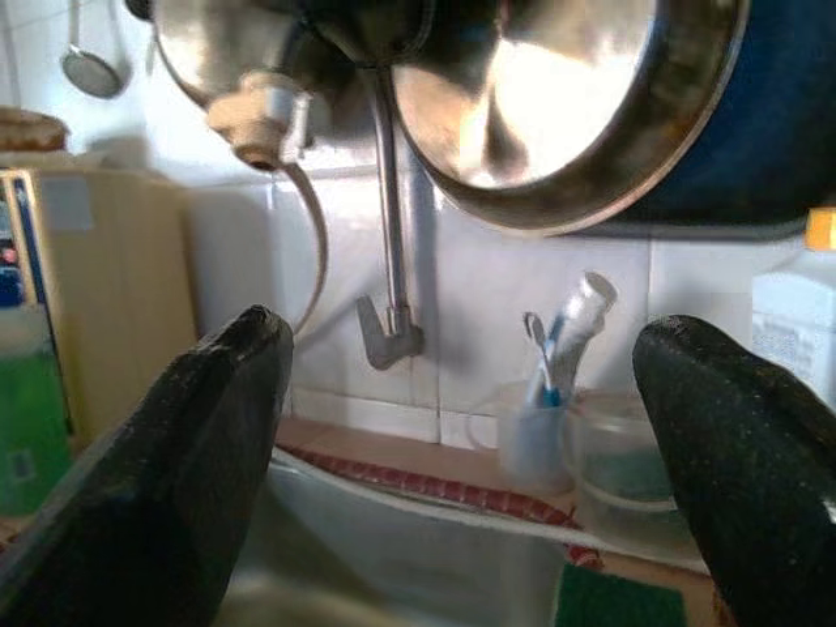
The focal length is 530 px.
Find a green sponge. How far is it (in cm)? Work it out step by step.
Pixel: (596, 600)
Endpoints: (559, 596), (681, 596)
Size in pixels = 681 - 559 = 122 px
True size ≈ 6.6 cm
Depth = focal length * true size / size in pixels = 530 * 6.6 / 122 = 28.7 cm
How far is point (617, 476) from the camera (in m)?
0.352
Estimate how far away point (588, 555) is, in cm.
36.6
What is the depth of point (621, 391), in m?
0.451
